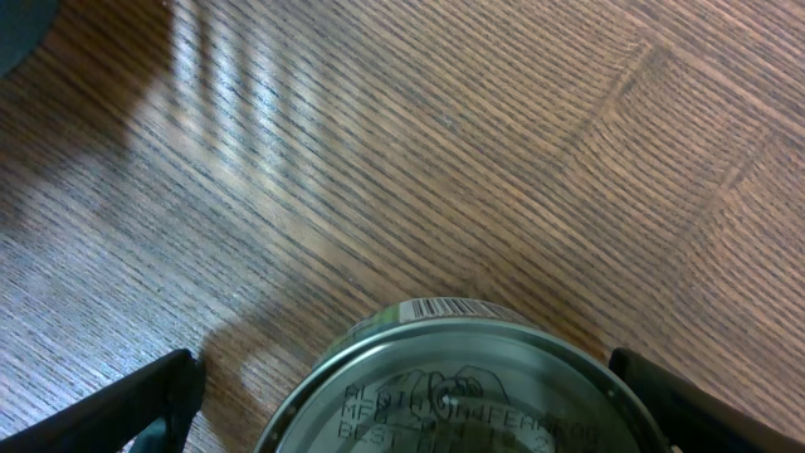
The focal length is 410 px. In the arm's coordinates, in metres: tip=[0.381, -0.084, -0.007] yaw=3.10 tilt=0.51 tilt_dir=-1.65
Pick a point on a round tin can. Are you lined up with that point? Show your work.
Round tin can: pixel (440, 379)
Where the gripper would land: (399, 371)
Error right in the picture ≈ 0.007 m
Error up in the picture ≈ 0.005 m
Picture right, in the arm's axes = (cos(yaw), sin(yaw)) = (cos(3.10), sin(3.10)) = (-0.999, 0.042)
Picture up, in the arm's axes = (-sin(yaw), cos(yaw)) = (-0.042, -0.999)
Move = error right × picture right + error up × picture up = 0.007 × (-0.999, 0.042) + 0.005 × (-0.042, -0.999) = (-0.007, -0.005) m
New position = tip + move = (0.381, -0.084) + (-0.007, -0.005) = (0.374, -0.089) m
Length of the move = √((-0.007)² + (-0.005)²) = 0.009 m
Lined up (within 0.02 m)? 0.009 < 0.02, so yes
